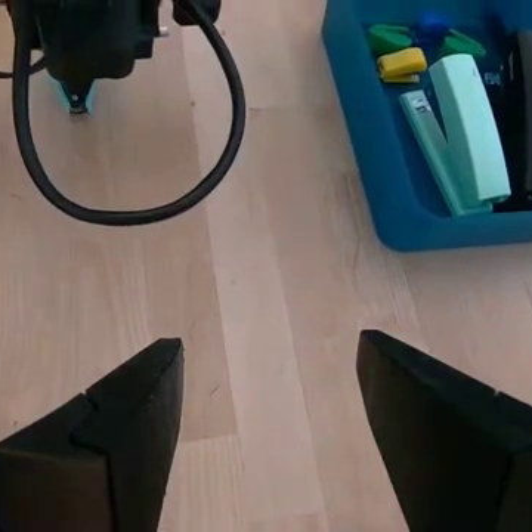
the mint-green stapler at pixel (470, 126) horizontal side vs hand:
right
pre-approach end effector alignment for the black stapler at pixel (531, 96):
227 millimetres right; 50 millimetres up
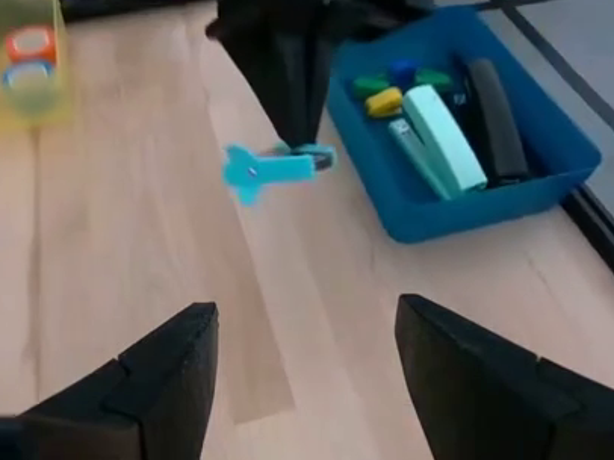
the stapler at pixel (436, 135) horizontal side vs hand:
right
